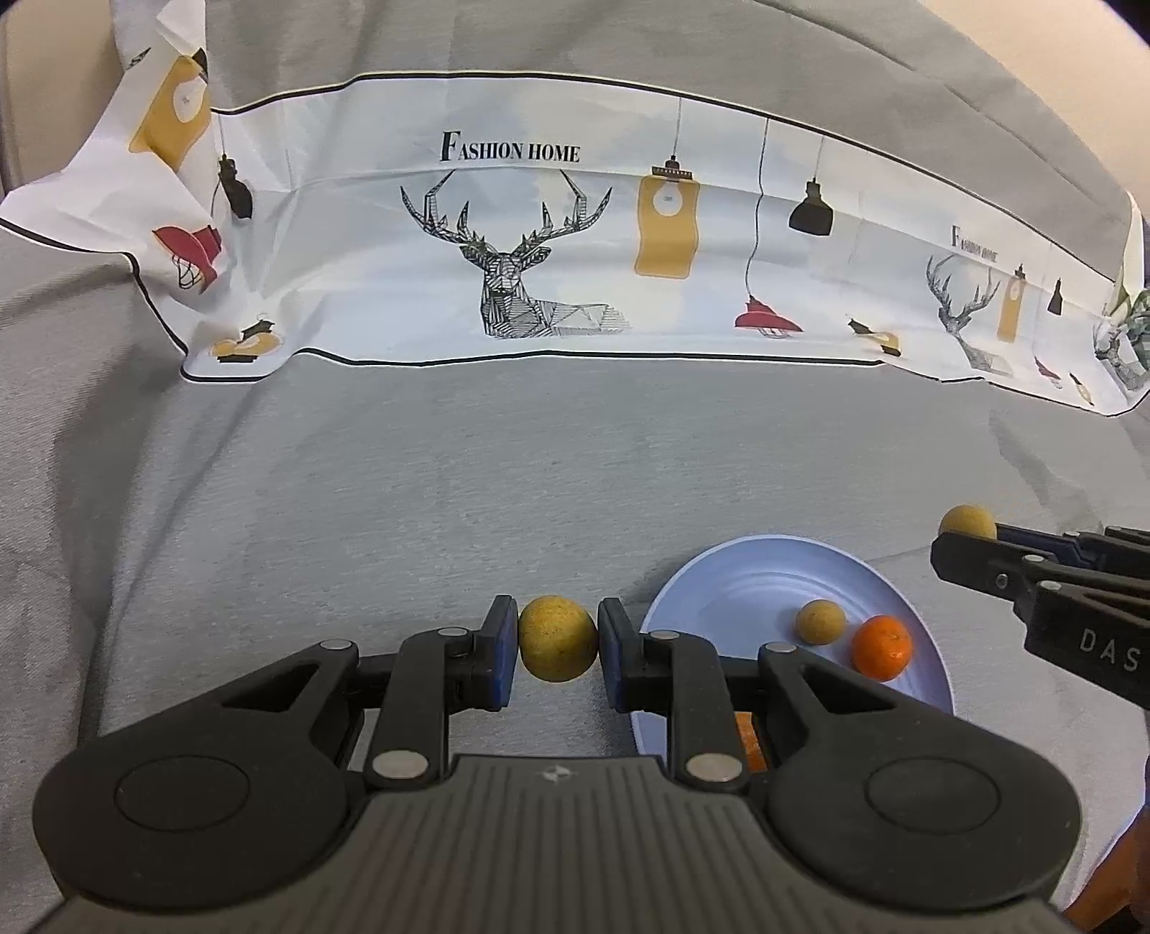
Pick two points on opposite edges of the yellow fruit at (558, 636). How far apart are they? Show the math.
Actual size ≈ 2.4 cm
Edges: (558, 595), (558, 682)
Size in pixels = 682 − 595 = 87 px
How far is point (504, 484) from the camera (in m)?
0.322
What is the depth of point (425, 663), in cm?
9.0
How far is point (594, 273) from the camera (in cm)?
47.6
